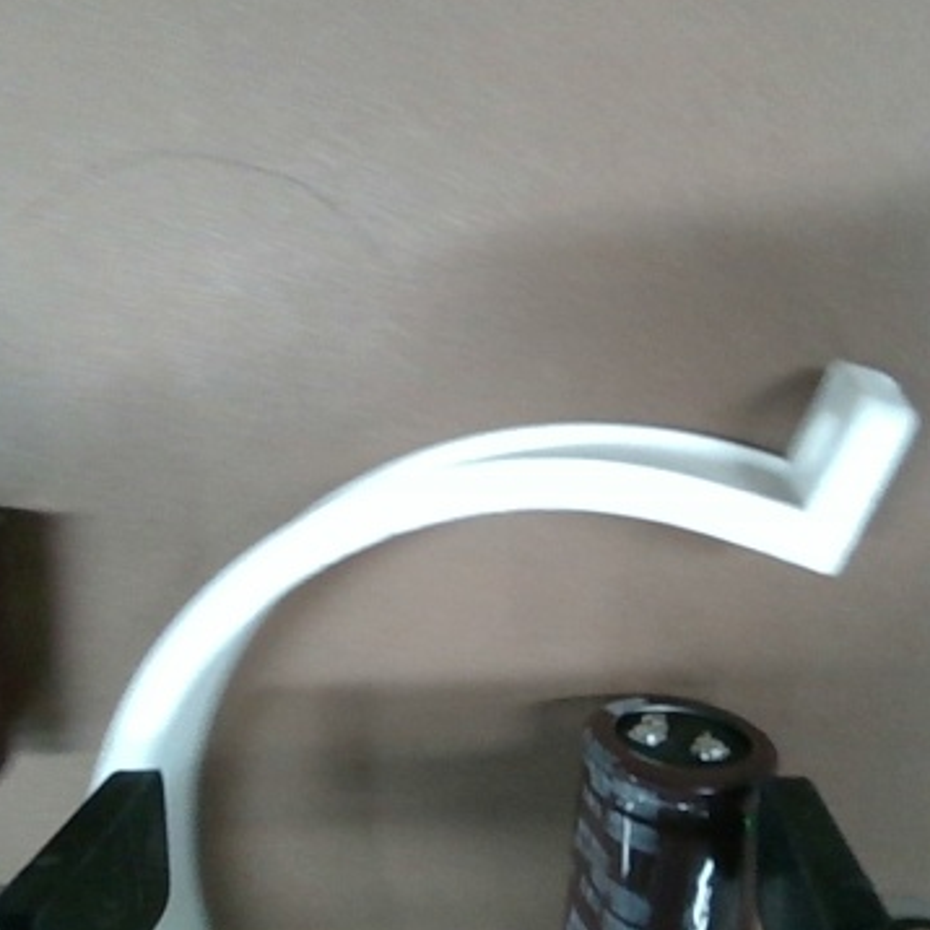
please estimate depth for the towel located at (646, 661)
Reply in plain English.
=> This photo doesn't show any towel.
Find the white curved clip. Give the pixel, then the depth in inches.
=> (463, 489), 5.6 in
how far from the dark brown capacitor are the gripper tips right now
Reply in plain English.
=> Measured at the fingertips, my distance to the dark brown capacitor is 1.5 in.
